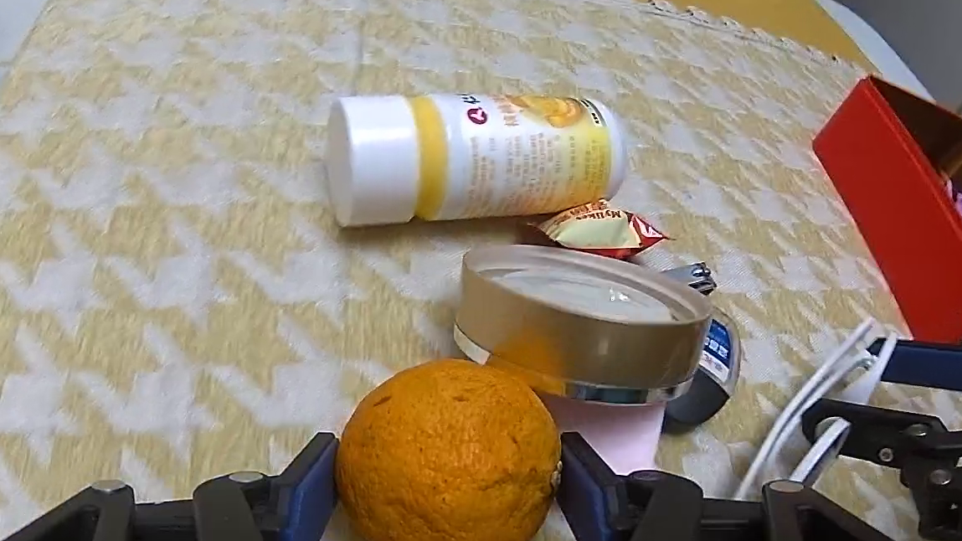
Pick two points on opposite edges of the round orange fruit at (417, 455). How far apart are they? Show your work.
True size ≈ 4.7 cm
Opposite edges: (342, 434), (552, 495)
Size in the image = √((552 − 342)² + (495 − 434)²) = 219 px
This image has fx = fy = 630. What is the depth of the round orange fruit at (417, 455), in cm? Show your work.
Depth = focal length × true size ÷ size in the image = 630 × 4.7 ÷ 219 = 13.5 cm
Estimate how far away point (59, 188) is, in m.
0.203
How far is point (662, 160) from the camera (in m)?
0.296
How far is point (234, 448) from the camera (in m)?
0.170
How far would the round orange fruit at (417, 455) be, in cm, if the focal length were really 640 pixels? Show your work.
Depth = focal length × true size ÷ size in the image = 640 × 4.7 ÷ 219 = 13.7 cm
